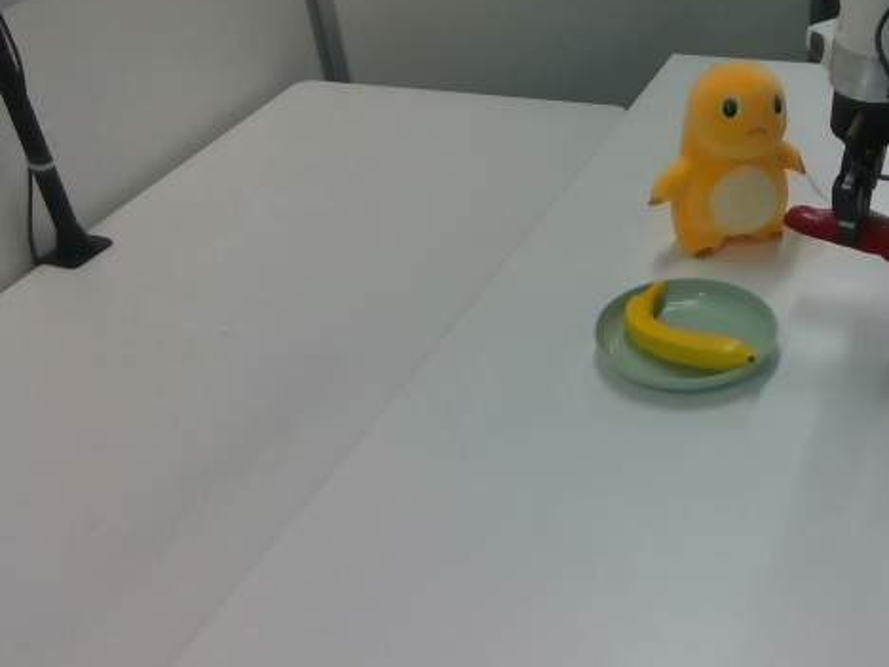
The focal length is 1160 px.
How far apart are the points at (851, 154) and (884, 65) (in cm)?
10.7
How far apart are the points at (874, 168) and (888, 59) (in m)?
0.135
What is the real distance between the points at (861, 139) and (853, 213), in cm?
7.8
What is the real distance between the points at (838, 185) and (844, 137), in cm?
4.6
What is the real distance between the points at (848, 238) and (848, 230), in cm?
1.0
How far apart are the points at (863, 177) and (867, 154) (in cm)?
2.7
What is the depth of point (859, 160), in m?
1.145
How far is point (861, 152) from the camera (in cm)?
113.8
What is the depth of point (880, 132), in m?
1.120
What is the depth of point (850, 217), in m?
1.181
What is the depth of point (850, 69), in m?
1.078
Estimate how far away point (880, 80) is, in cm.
107.2
